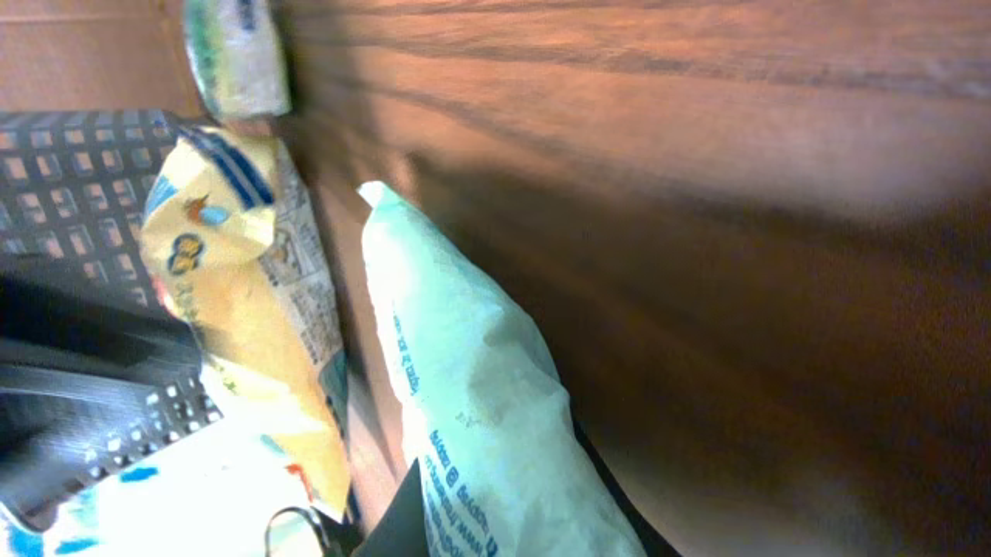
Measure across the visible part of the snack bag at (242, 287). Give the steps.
Actual size ≈ 15.5 cm
Endpoints: (198, 129), (289, 455)
Size in the image = √((289 - 198)² + (455 - 129)²) = 338 px
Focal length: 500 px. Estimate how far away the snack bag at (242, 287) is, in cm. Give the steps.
Depth = focal length · actual size / size in the image = 500 · 15.5 / 338 = 22.9 cm
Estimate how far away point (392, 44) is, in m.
0.13
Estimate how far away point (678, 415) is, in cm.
7.9
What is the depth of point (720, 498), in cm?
7.7
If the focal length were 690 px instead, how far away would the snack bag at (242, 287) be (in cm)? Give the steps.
Depth = focal length · actual size / size in the image = 690 · 15.5 / 338 = 31.6 cm
